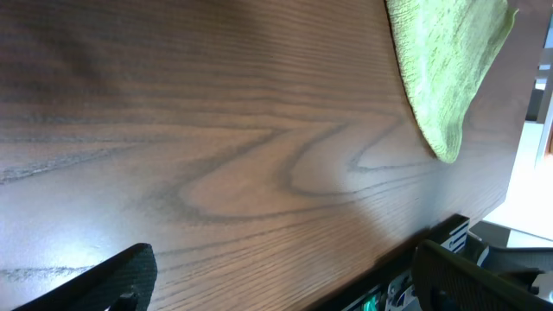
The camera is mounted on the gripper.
The spot at pixel [309, 198] vs the spot at pixel [257, 174]: is the first one farther from the camera?
yes
The spot at pixel [29, 291] vs the spot at pixel [428, 76]: is the first one farther from the camera?
no
The spot at pixel [260, 209] vs the spot at pixel [53, 120]: is the first one farther from the camera?
yes
From the spot at pixel [29, 291], how far is the spot at pixel [309, 198]?
20.3 cm
So how far away from us is the spot at pixel [57, 35] in this picture?
13.1 cm
Now find how far the spot at pixel [428, 76] is from the spot at pixel [57, 35].
37.6 cm
